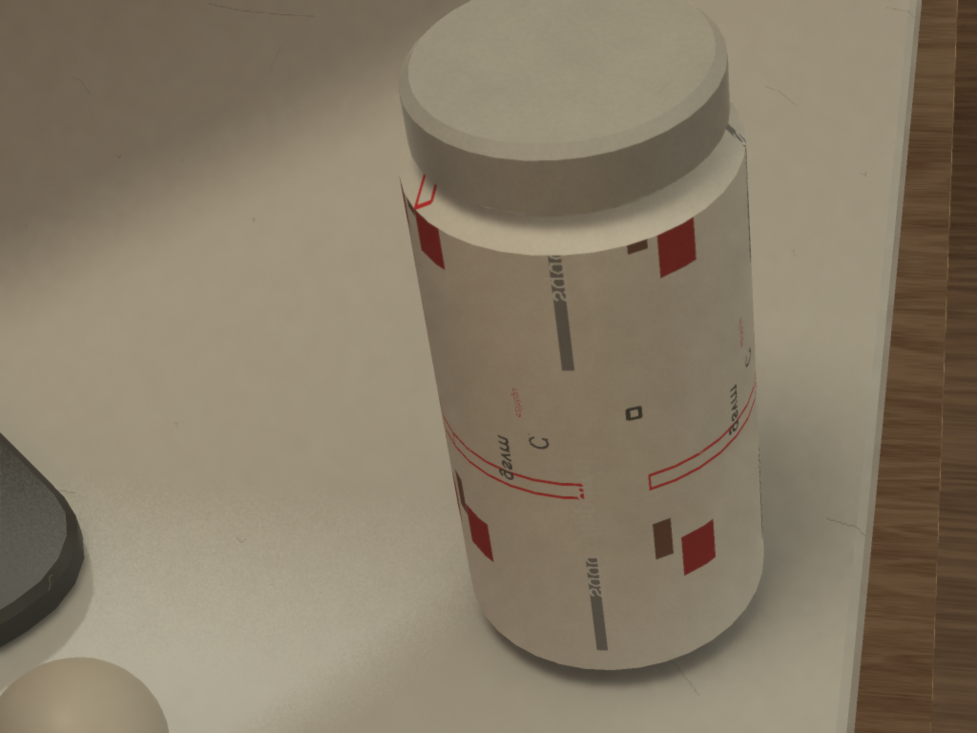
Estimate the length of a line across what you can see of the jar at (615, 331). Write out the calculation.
Physical span: about 6.1 cm
Edge pixels: (429, 339), (753, 326)
Span in pixels = sqrt((753 - 429)^2 + (339 - 326)^2) = 324 px
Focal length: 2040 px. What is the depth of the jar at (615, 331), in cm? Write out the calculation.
Distance = focal length * physical span / span in pixels = 2040 * 6.1 / 324 = 38.4 cm
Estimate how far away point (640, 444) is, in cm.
37.8
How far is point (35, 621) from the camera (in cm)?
45.3
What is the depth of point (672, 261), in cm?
35.5
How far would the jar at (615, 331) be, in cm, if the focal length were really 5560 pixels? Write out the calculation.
Distance = focal length * physical span / span in pixels = 5560 * 6.1 / 324 = 104.7 cm
